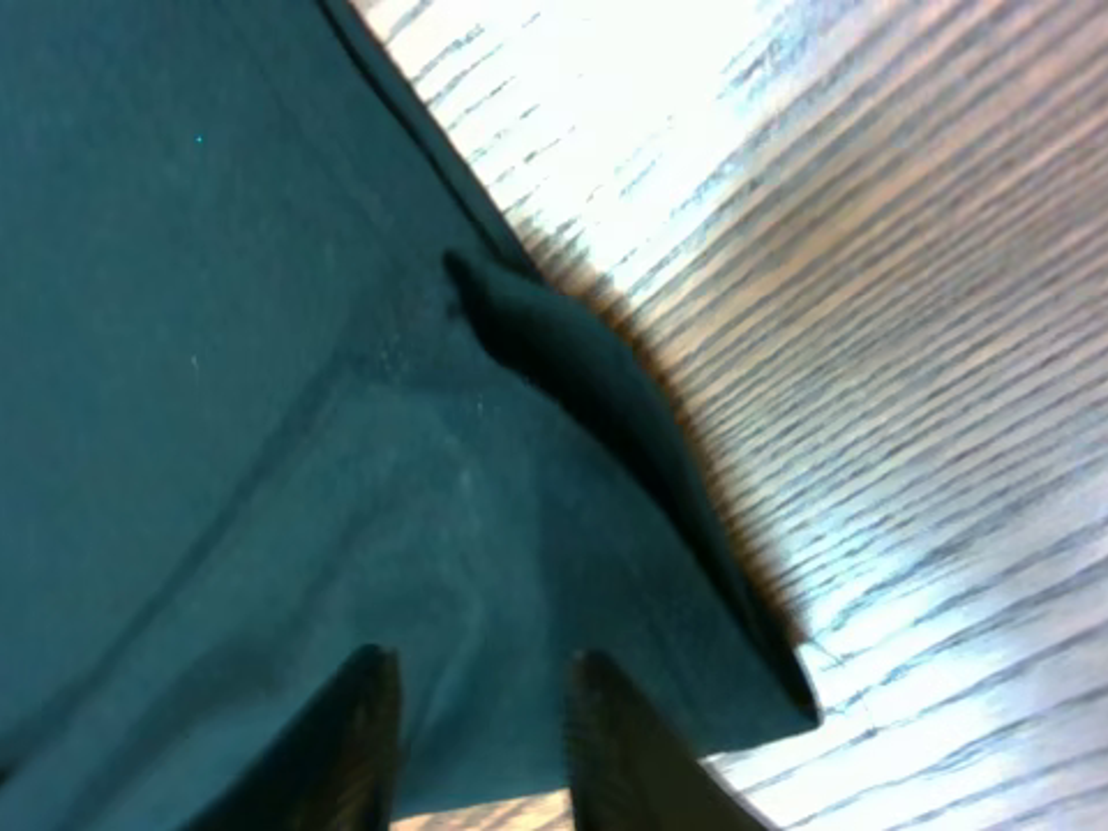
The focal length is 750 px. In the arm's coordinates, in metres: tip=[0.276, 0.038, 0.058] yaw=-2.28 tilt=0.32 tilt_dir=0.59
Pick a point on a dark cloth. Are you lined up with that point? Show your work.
Dark cloth: pixel (178, 446)
Where the gripper would land: (574, 483)
Gap right in the image ≈ -0.100 m
Gap up in the image ≈ -0.006 m (measured in the arm's xy plane; from this camera angle, the point appears above the landing spot)
Image right, in the arm's axes = (cos(yaw), sin(yaw)) = (cos(-2.28), sin(-2.28)) = (-0.651, -0.759)
Image up, in the arm's axes = (-sin(yaw), cos(yaw)) = (0.759, -0.651)
Move = gap right · image right + gap up · image up = -0.100 · (-0.651, -0.759) + (-0.006) · (0.759, -0.651) = (0.061, 0.080) m
Goal = tip + move = (0.276, 0.038) + (0.061, 0.080) = (0.337, 0.118) m
Distance to move = √(0.061² + 0.080²) = 0.101 m
Lined up (within 0.02 m)? 0.101 ≥ 0.02, so no
